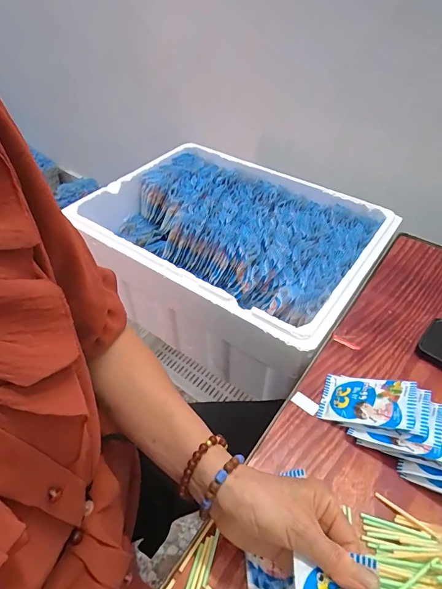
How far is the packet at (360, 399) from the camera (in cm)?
42.3
